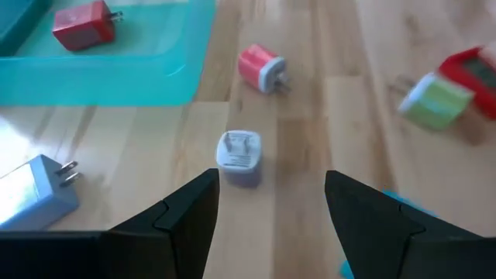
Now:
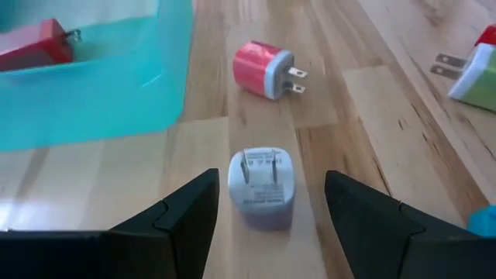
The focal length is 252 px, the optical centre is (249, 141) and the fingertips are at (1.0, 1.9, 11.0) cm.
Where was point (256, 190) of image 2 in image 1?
[232, 158]
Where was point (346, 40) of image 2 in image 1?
[337, 49]
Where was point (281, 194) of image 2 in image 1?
[248, 162]
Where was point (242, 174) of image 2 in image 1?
[226, 146]
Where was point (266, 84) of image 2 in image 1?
[259, 82]
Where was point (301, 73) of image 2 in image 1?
[284, 79]
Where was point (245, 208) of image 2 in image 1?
[224, 168]
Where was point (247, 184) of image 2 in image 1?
[229, 153]
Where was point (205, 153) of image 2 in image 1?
[207, 128]
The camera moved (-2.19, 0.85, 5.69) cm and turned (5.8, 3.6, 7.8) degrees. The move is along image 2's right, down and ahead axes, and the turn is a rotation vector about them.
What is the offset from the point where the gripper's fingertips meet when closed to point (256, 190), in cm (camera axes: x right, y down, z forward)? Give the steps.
In image 1: (232, 158)
Lens distortion: small
Corrected for the turn = (232, 158) rotated by (-5.8, -3.6, -7.8) degrees = (220, 187)
Parallax in x = 220 − 256 = -36 px
Pixels from centre = 220 − 249 = -29 px
Depth = (focal length × move right − pixels from centre × move ahead) ÷ parallax = (252 × (-2.19) − (-29) × 5.69) ÷ (-36) = (-551.88 − (-165.01)) ÷ (-36) = -386.87 ÷ (-36) = 10.7 cm
Right of the camera = (x − centre x) × depth ÷ focal length = (256 − 249) × 10.7 ÷ 252 = 0.3 cm
Down from the camera = (y − centre y) × depth ÷ focal length = (190 − 141) × 10.7 ÷ 252 = 2.1 cm
From the fingertips = (right, down, depth) − fingertips = (0.3, 2.1, 10.7) − (1.0, 1.9, 11.0) = (-0.7, 0.2, -0.3) cm
Between the fingers? yes
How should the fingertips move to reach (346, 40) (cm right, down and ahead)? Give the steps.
In image 1: (337, 49)
Lens distortion: small
Corrected for the turn = (337, 49) rotated by (-5.8, -3.6, -7.8) degrees = (306, 69)
Parallax in x = 306 − 346 = -40 px
Pixels from centre = 306 − 249 = 57 px
Depth = (focal length × move right − pixels from centre × move ahead) ÷ parallax = (252 × (-2.19) − 57 × 5.69) ÷ (-40) = (-551.88 − 324.33) ÷ (-40) = -876.21 ÷ (-40) = 21.9 cm
Right of the camera ≈ 8.6 cm
Down from the camera ≈ -8.9 cm
From the fingertips = (right, down, depth) − fingertips = (8.6, -8.9, 21.9) − (1.0, 1.9, 11.0) = (7.6, -10.8, 10.9) cm
Between the fingers? no
